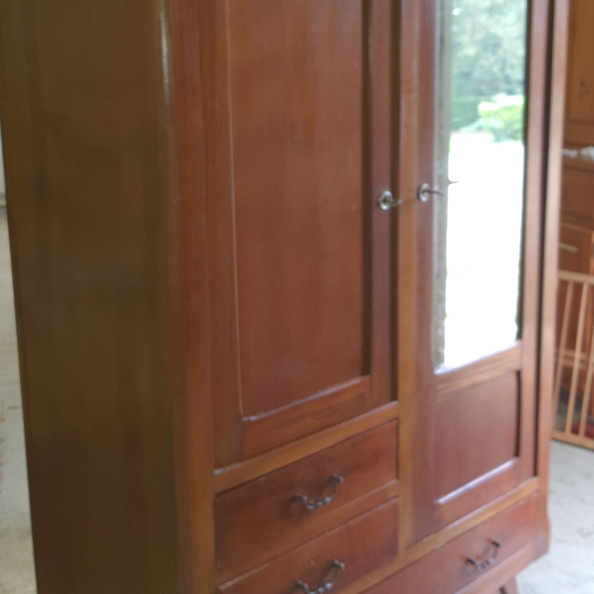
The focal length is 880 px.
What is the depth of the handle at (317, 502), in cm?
162.0
